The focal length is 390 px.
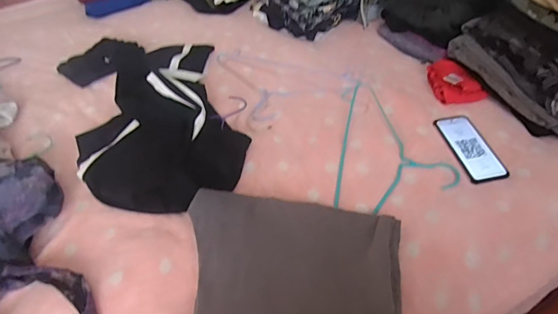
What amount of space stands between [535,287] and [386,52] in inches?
23.73

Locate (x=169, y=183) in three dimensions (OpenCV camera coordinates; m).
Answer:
(-0.205, 0.050, 0.733)

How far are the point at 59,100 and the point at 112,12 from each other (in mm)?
503

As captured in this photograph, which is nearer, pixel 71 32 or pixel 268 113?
pixel 268 113

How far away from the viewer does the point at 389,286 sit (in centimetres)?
53.9

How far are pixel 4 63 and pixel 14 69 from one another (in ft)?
0.20

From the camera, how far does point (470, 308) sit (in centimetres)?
60.4

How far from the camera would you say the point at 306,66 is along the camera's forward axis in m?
0.98

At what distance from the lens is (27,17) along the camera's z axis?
1373 millimetres

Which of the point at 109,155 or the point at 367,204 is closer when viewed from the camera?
the point at 367,204

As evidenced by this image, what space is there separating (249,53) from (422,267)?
69.7cm

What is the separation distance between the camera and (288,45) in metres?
1.05

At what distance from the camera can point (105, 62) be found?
1.05 metres

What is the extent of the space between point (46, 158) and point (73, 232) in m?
0.20

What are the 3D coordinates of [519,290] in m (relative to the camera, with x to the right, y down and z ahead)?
(0.408, 0.226, 0.645)

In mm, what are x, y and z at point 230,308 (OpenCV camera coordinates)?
(-66, 206, 528)

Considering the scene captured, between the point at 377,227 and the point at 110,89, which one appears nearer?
the point at 377,227

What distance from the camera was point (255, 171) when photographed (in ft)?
2.46

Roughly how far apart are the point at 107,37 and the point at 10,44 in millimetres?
340

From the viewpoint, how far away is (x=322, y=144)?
786mm

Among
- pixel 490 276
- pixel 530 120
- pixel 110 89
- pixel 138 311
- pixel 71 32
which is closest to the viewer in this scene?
pixel 138 311

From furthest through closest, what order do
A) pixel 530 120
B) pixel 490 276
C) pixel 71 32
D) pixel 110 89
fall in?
1. pixel 71 32
2. pixel 110 89
3. pixel 530 120
4. pixel 490 276

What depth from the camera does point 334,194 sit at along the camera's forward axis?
0.70 metres
